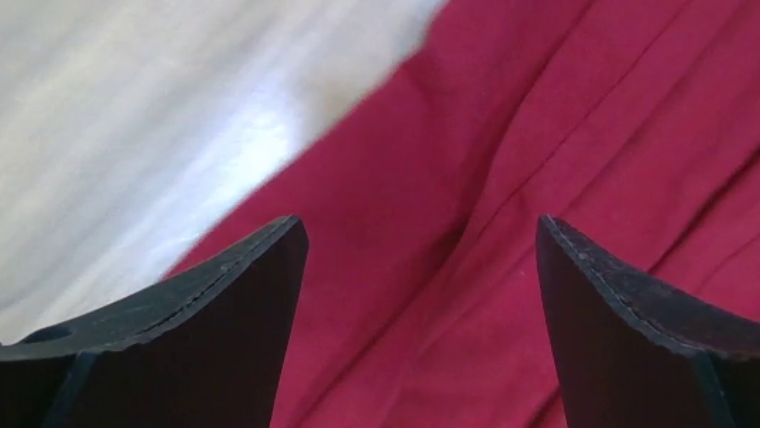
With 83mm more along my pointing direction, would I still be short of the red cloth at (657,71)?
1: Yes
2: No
2

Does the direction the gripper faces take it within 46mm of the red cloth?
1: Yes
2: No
2

